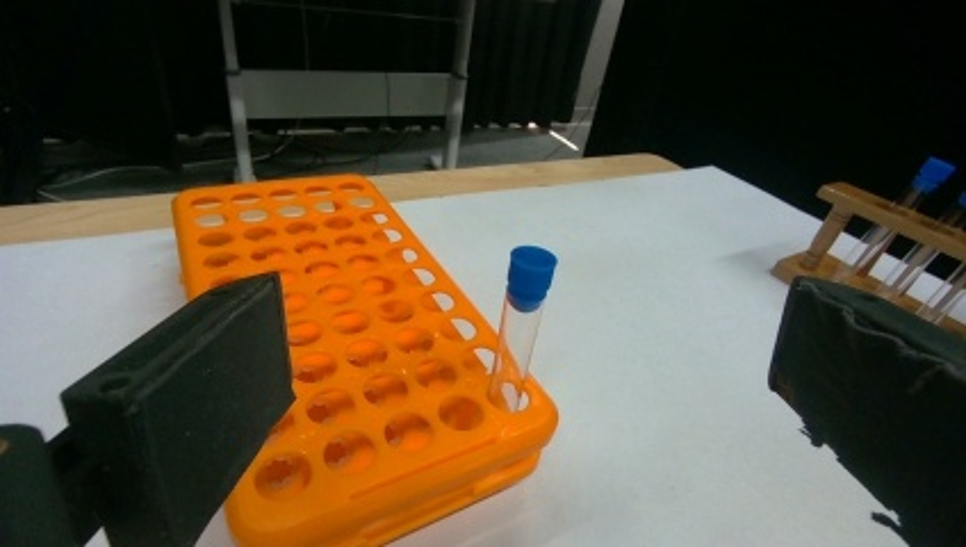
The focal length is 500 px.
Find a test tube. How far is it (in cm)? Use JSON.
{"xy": [531, 258], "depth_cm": 17.1}
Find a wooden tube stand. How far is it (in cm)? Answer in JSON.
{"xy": [853, 201], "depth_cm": 36.5}
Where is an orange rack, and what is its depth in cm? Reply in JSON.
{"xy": [393, 445], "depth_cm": 19.0}
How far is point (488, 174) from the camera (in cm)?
56.7
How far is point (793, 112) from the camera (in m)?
1.080
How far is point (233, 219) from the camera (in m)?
0.288
